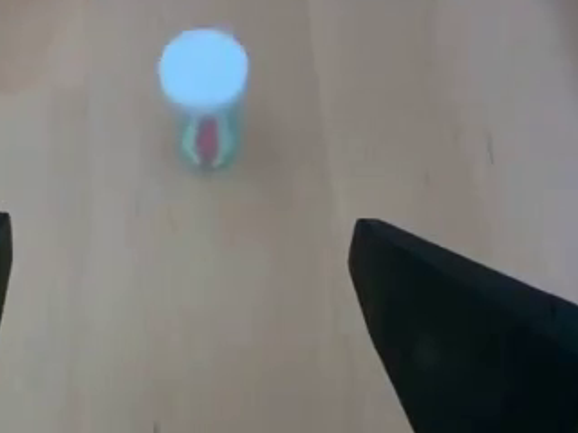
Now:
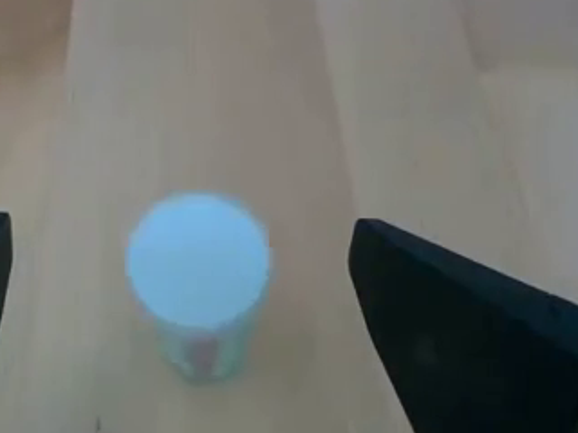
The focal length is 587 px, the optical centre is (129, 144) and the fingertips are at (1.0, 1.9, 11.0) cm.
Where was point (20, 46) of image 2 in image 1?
out of view
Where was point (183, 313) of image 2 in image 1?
[195, 102]
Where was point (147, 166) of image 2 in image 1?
[161, 24]
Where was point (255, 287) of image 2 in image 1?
[240, 86]
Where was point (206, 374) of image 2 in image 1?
[210, 165]
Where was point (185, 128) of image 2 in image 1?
[188, 0]
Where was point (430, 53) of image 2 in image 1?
out of view
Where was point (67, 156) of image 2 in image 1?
[100, 31]
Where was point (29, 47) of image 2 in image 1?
out of view
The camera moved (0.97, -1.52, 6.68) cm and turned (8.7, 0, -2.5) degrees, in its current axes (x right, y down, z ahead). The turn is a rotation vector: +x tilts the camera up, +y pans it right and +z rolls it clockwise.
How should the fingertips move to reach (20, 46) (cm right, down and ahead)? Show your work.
In image 1: out of view, so can't triangulate
Estimated depth ≈ 22.4 cm
Right of the camera = (x − centre x) × depth / focal length = (20 − 129) × 22.4 / 587 = -4.2 cm
Down from the camera = (y − centre y) × depth / focal length = (46 − 144) × 22.4 / 587 = -3.7 cm
Offset = (right, down, depth) − fingertips = (-4.2, -3.7, 22.4) − (1.0, 1.9, 11.0) = (-5.2, -5.6, 11.4) cm
Would closing now pinch that exact spot? no
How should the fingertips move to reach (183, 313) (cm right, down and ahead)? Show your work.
In image 1: (195, 102)
Lens distortion: small
Without the rotation = (195, 102) rotated by (-8.7, 0, 2.5) degrees = (195, 194)
Shift in y = 194 − 313 = -119 px
Pixels from centre = 194 − 144 = 50 px
Depth = (focal length × move down − pixels from centre × move ahead) / shift = (587 × (-1.52) − 50 × 6.68) / (-119) = (-892.24 − 334) / (-119) = -1226.24 / (-119) = 10.3 cm
Right of the camera = (x − centre x) × depth / focal length = (183 − 129) × 10.3 / 587 = 0.9 cm
Down from the camera = (y − centre y) × depth / focal length = (313 − 144) × 10.3 / 587 = 3.0 cm
Offset = (right, down, depth) − fingertips = (0.9, 3.0, 10.3) − (1.0, 1.9, 11.0) = (-0.1, 1.1, -0.7) cm
Would closing now pinch that exact spot? yes
